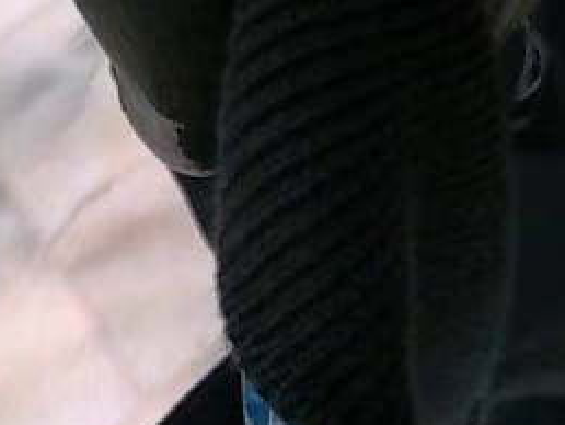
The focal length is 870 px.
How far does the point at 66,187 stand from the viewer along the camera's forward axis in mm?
891

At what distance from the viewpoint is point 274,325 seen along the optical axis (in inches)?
2.63

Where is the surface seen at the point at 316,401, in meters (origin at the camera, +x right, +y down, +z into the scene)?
(0.003, 0.015, 0.069)

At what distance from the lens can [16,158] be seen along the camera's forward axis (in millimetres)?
915

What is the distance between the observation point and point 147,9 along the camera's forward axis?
6.5 cm

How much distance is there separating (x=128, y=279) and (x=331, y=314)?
0.810 metres

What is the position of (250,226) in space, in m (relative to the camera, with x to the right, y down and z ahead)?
(-0.002, 0.001, 0.064)

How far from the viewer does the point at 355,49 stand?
0.060 m

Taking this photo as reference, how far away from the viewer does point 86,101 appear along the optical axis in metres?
0.892

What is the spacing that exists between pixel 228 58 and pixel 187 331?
30.78 inches

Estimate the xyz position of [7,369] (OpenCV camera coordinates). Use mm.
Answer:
(-289, 165, 892)

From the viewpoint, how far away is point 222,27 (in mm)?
65

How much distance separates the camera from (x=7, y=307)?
90.0cm

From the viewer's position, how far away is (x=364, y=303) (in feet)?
0.214

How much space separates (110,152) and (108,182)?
0.103 feet
